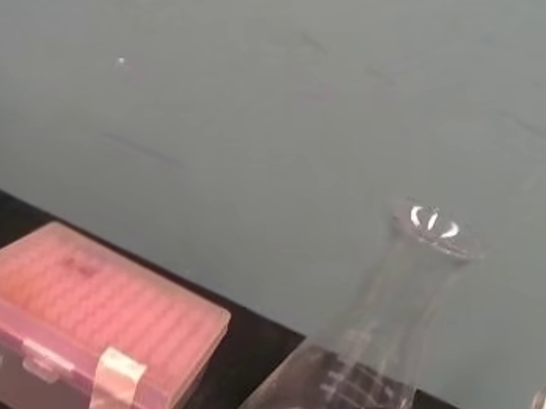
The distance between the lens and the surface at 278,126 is 658 millimetres.
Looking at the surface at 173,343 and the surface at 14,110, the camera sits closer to the surface at 173,343.
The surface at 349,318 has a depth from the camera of 276 millimetres.
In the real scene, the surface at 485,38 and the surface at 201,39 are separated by 275 millimetres, point to point.
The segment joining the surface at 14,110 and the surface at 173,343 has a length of 543 millimetres.
